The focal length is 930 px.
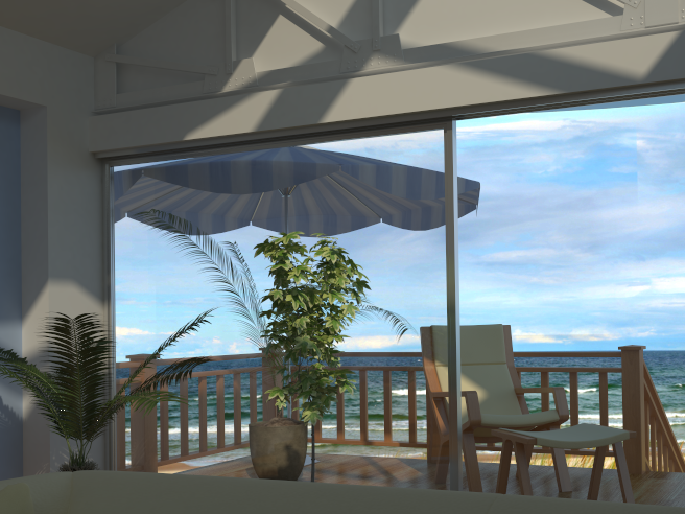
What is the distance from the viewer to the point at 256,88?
16.1 ft

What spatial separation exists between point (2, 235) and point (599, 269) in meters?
7.06

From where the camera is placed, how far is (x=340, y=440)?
466 centimetres

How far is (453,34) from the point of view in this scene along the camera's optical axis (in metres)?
4.45

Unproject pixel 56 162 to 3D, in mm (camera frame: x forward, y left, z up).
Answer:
(5220, 1550, 511)

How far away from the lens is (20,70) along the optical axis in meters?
5.04

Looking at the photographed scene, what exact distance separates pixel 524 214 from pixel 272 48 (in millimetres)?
6185

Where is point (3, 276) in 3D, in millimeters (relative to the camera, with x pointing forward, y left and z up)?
(5115, 1807, -108)

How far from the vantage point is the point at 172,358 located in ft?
17.1

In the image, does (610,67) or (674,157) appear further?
(674,157)

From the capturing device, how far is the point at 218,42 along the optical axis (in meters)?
5.14

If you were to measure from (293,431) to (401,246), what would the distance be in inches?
44.5

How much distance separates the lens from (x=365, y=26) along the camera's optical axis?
15.4ft

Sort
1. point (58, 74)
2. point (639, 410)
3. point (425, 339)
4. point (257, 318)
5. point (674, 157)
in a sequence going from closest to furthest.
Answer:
point (425, 339) < point (257, 318) < point (58, 74) < point (639, 410) < point (674, 157)

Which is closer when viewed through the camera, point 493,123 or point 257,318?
point 257,318

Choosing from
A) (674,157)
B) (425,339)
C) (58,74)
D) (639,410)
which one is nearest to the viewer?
(425,339)

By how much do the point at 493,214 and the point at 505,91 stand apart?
6564 millimetres

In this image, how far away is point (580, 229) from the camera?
10445mm

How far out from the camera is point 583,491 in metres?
5.23

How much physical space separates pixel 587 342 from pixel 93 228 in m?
6.56

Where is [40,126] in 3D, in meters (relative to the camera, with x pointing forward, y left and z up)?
(5.20, 1.63, 0.70)

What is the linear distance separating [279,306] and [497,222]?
6.73 metres
